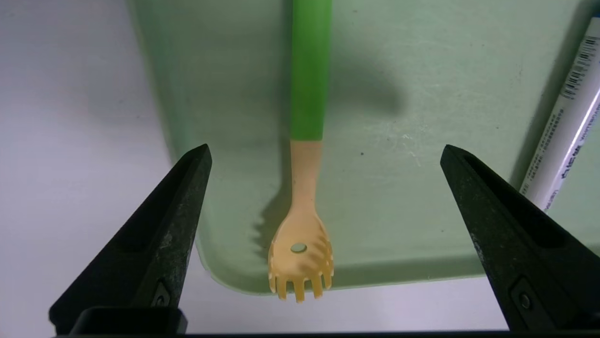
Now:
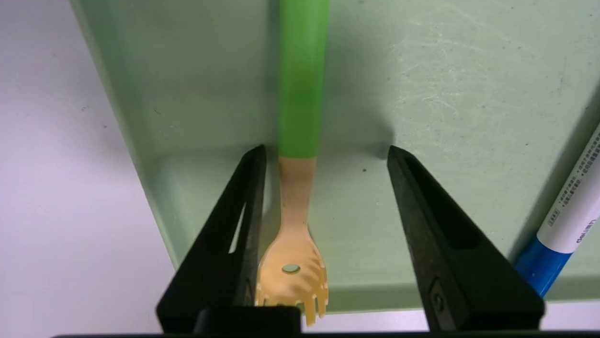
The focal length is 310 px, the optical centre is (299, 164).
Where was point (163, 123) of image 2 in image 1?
[191, 115]
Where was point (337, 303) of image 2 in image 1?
[339, 279]
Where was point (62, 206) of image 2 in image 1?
[96, 193]
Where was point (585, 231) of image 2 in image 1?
[550, 201]
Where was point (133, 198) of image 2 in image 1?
hidden
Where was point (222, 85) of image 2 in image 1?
[242, 81]
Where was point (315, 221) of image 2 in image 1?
[320, 201]
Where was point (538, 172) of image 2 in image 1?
[509, 152]
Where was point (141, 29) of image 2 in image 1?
[178, 36]
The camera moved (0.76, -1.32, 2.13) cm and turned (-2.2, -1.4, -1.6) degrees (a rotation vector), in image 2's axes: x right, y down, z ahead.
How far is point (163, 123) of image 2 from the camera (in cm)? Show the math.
Same point in image 1: (191, 115)
Lens distortion: small
Without the rotation = (191, 115) rotated by (2.2, 1.4, 1.6) degrees = (200, 100)
Disparity in x = 200 − 163 = 37 px
Pixels from centre = 200 − 299 = -99 px
Depth = (focal length × move right − pixels from centre × move ahead) ÷ disparity = (310 × 0.76 − (-99) × 2.13) ÷ 37 = (235.6 − (-210.87)) ÷ 37 = 446.47 ÷ 37 = 12.1 cm
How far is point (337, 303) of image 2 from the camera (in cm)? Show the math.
Same point in image 1: (339, 279)
Lens distortion: small
Without the rotation = (339, 279) rotated by (2.2, 1.4, 1.6) degrees = (343, 267)
Disparity in y = 267 − 303 = -36 px
Pixels from centre = 267 − 164 = 103 px
Depth = (focal length × move down − pixels from centre × move ahead) ÷ disparity = (310 × (-1.32) − 103 × 2.13) ÷ (-36) = (-409.2 − 219.39) ÷ (-36) = -628.59 ÷ (-36) = 17.5 cm
